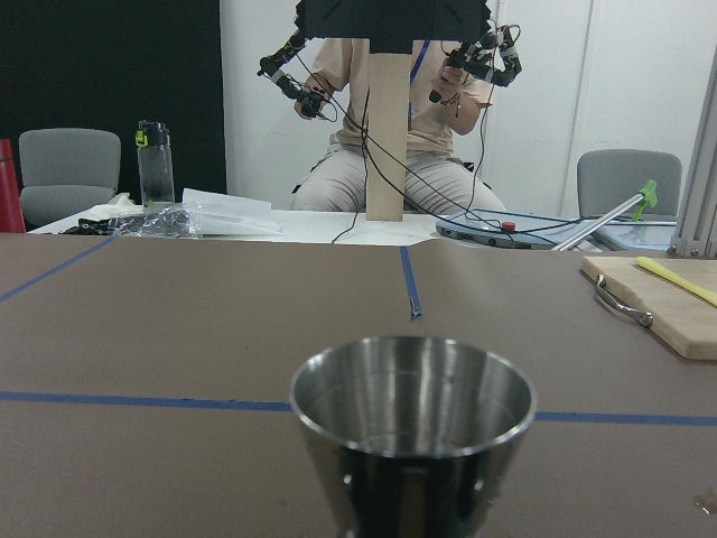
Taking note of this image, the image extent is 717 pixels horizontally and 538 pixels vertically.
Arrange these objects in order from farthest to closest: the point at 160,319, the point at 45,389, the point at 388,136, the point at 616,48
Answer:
1. the point at 616,48
2. the point at 388,136
3. the point at 160,319
4. the point at 45,389

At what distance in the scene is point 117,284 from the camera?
1.810ft

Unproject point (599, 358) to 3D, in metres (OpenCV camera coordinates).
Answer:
(0.193, 0.069, 0.418)

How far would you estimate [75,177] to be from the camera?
2299 mm

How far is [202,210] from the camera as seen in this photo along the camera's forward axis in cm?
108.9

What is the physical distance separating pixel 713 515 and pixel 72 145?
2546mm

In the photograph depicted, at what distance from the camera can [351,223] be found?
1285 mm

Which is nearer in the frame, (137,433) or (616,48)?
(137,433)

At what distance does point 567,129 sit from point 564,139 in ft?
0.161

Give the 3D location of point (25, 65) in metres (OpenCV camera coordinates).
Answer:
(-1.466, -0.906, 2.272)

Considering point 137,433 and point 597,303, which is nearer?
point 137,433

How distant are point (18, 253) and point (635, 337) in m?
0.697

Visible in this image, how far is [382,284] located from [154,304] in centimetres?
23.5

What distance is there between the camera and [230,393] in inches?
14.07

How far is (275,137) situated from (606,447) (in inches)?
95.02

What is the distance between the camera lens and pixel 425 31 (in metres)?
1.184

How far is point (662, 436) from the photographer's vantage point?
322 millimetres

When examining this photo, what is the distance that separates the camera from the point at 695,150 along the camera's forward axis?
2.176 ft

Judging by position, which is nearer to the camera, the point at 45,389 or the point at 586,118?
the point at 45,389

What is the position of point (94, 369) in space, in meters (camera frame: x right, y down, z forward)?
(-0.195, 0.072, 0.384)

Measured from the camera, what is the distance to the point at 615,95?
98.65 inches

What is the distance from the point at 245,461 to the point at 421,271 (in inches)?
14.55

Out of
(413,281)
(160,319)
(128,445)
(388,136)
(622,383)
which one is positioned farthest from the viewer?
(388,136)
